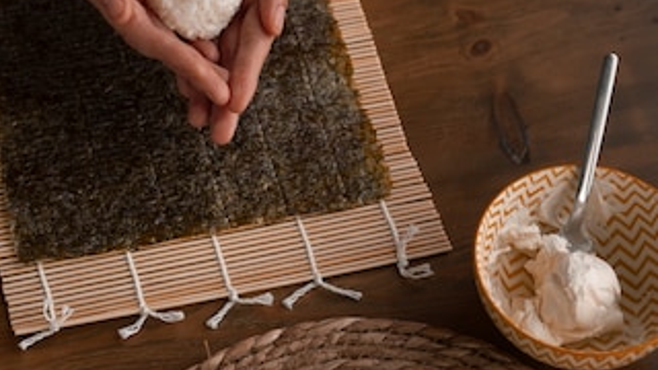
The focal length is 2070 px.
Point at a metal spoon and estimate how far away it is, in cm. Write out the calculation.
Position in the image: (591, 157)
Opposite edges: (574, 249), (611, 52)
Size in the image = sqrt((611 - 574)^2 + (249 - 52)^2) = 200 px
Real size: about 11.1 cm
Distance from the camera = focal length * real size / size in the image = 2070 * 11.1 / 200 = 114.9 cm
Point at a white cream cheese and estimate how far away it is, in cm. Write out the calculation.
Position in the image: (562, 286)
Opposite edges: (510, 223), (601, 334)
Size in the image = sqrt((601 - 510)^2 + (334 - 223)^2) = 144 px
Real size: about 7.6 cm
Distance from the camera = focal length * real size / size in the image = 2070 * 7.6 / 144 = 109.2 cm
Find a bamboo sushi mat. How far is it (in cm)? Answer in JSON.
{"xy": [233, 247], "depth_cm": 118.0}
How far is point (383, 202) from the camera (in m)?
1.20
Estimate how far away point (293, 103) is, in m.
1.24
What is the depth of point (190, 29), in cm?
120.2
